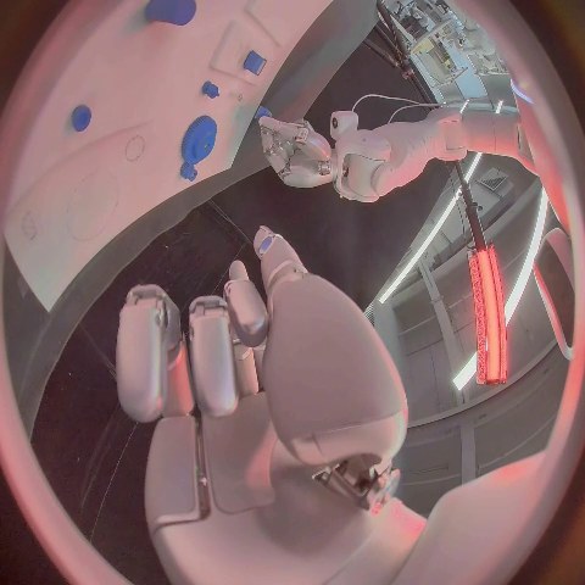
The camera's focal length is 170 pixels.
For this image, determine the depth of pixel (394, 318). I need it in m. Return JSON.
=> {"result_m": 2.436}
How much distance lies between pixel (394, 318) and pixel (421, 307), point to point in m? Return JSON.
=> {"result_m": 0.502}
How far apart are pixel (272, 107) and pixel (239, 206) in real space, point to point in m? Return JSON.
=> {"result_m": 0.671}
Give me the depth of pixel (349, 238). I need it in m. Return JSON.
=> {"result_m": 1.050}
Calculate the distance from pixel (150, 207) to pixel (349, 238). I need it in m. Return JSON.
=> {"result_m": 1.088}
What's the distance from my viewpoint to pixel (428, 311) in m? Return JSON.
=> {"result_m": 2.071}
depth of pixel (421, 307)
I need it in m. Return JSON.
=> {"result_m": 2.213}
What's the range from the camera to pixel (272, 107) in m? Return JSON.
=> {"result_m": 0.292}
